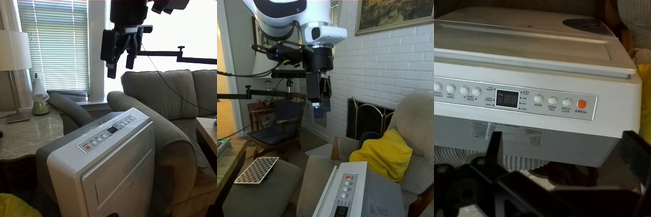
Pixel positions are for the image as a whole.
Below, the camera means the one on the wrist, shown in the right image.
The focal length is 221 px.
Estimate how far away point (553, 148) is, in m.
0.483
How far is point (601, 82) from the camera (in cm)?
37.7
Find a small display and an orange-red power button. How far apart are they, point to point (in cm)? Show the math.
Small display: pixel (507, 98), depth ≈ 40.4 cm
Orange-red power button: pixel (582, 104), depth ≈ 39.3 cm
Gap across the image ≈ 13.4 cm
Depth gap = 40.4 - 39.3 = 1.1 cm
Distance = sqrt(gap across the image^2 + depth gap^2) = sqrt(13.4^2 + 1.1^2) = 13.4 cm
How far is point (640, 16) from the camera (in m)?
0.632
